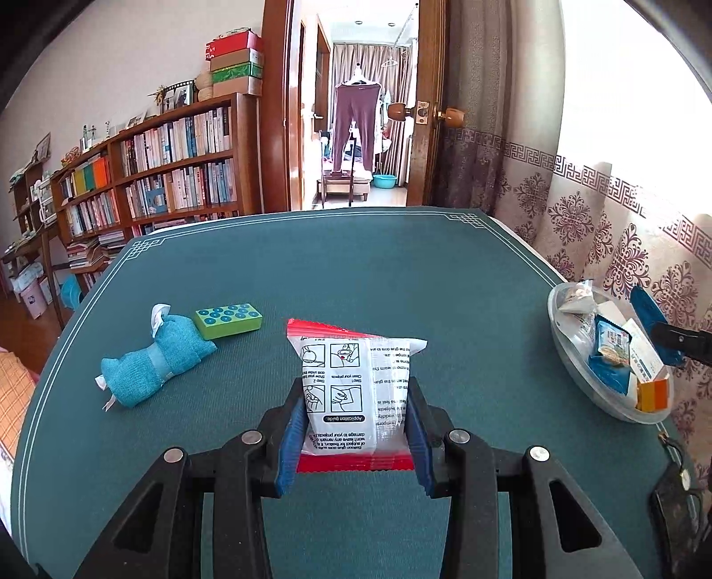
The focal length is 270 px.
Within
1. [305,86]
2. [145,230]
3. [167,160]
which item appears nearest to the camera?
[167,160]

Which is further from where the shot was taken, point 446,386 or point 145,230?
point 145,230

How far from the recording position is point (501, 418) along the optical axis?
0.19 metres

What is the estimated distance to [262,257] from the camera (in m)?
0.36

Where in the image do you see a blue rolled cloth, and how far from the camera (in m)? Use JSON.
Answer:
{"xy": [147, 361], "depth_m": 0.174}

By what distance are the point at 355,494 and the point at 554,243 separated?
2.266ft

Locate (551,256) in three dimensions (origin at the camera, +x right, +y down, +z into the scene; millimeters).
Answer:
(489, -144, 562)

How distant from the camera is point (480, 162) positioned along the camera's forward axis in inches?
28.86

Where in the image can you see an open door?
(431,67)

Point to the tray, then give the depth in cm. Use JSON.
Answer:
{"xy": [574, 352], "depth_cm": 19.6}

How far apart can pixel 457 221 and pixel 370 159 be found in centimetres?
218.5

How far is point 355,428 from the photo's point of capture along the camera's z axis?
9.7 centimetres

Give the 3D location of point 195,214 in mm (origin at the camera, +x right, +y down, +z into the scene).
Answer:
(-788, -481, 1098)

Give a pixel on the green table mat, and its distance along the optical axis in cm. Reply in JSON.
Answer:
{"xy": [356, 267], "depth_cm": 34.6}

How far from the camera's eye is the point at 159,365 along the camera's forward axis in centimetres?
18.1

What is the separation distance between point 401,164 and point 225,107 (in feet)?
11.44

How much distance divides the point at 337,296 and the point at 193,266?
0.735 feet

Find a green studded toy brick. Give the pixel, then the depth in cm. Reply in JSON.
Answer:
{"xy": [227, 319], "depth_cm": 22.5}

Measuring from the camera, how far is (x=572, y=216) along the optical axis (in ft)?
1.58

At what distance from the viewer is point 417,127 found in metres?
0.49

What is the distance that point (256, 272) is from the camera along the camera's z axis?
0.33 m

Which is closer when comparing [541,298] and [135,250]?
[541,298]
